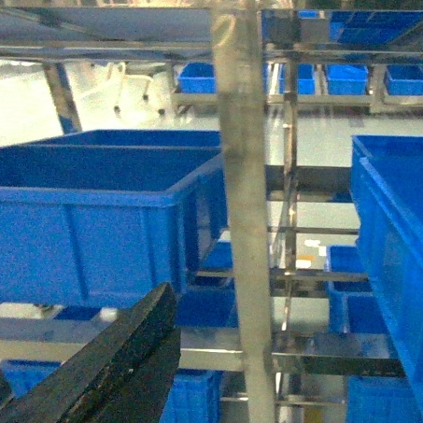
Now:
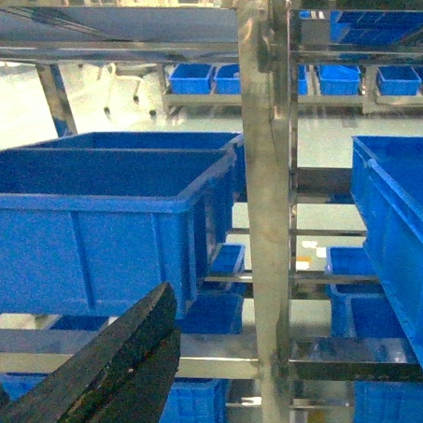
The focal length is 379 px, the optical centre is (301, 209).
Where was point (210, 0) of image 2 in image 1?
[185, 1]
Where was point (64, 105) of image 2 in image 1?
[69, 103]
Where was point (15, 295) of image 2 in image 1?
[12, 285]
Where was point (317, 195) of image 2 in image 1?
[318, 194]
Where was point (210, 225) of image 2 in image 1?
[202, 221]
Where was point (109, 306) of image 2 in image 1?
[101, 298]
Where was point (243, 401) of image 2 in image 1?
[239, 396]
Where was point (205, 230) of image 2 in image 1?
[197, 225]
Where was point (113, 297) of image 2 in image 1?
[105, 289]
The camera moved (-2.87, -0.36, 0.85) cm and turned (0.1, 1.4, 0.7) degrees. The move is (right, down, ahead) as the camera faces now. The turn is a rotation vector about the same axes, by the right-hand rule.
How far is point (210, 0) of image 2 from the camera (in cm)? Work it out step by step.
Same point in image 1: (185, 1)
Lens distortion: small
With the camera's turn undone = (185, 1) rotated by (-0.1, -1.4, -0.7) degrees = (172, 2)
Disparity in x = 172 - 210 = -38 px
Pixels from centre = 172 - 301 = -129 px
Depth = (focal length · move right - pixels from centre · move ahead) / disparity = (379 · (-2.87) - (-129) · 0.85) / (-38) = (-1087.73 - (-109.65)) / (-38) = -978.08 / (-38) = 25.7 cm
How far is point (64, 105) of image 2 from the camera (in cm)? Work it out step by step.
Same point in image 1: (69, 103)
Lens distortion: small
With the camera's turn undone = (69, 103) rotated by (-0.1, -1.4, -0.7) degrees = (55, 105)
Disparity in x = 55 - 64 = -9 px, too small to triangulate
Depth ≈ 104.5 cm
